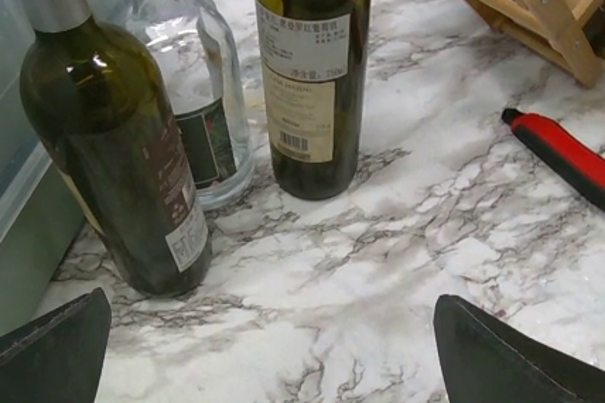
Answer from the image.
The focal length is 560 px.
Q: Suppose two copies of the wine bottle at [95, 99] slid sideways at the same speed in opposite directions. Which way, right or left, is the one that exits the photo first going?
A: left
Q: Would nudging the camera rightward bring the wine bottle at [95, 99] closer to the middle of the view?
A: no
